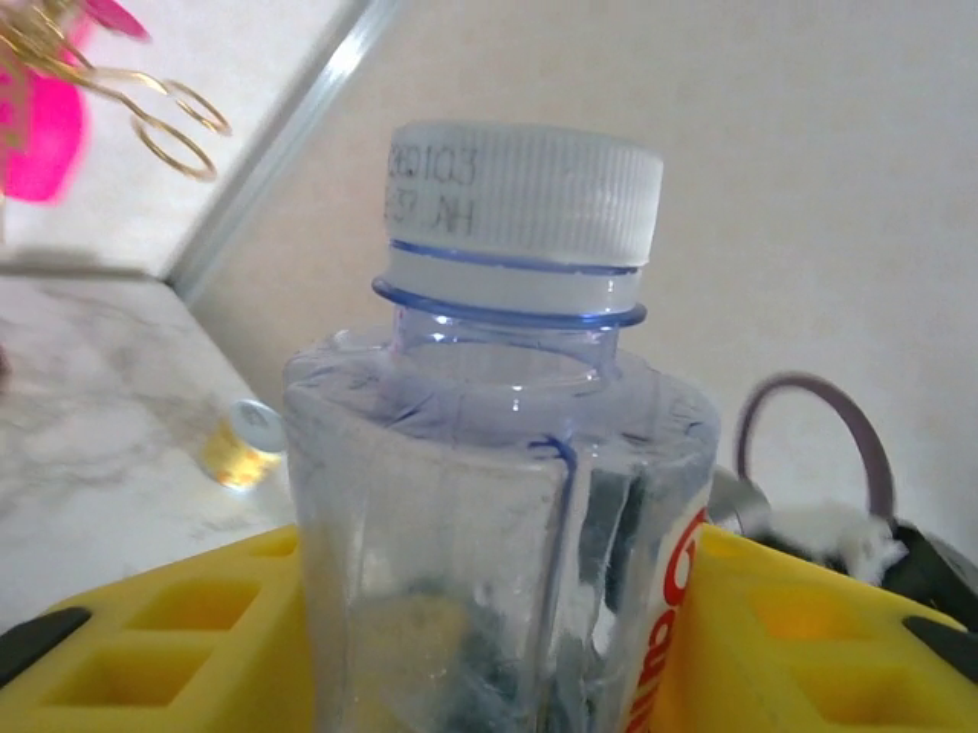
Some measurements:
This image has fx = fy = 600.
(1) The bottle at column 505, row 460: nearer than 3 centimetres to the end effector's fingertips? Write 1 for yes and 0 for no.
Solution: 0
